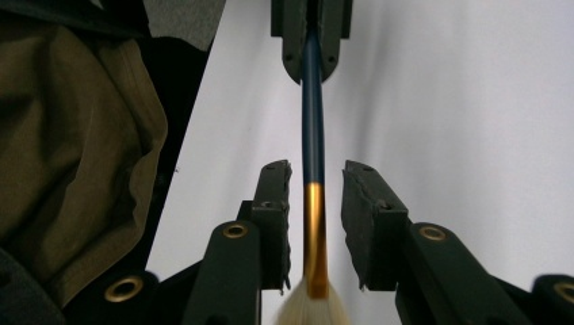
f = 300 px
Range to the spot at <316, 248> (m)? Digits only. 0.086
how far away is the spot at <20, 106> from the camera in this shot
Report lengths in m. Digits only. 0.252
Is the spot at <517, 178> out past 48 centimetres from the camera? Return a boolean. false
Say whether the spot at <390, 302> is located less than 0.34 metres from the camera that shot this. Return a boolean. true
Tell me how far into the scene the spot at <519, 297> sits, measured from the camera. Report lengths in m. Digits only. 0.058
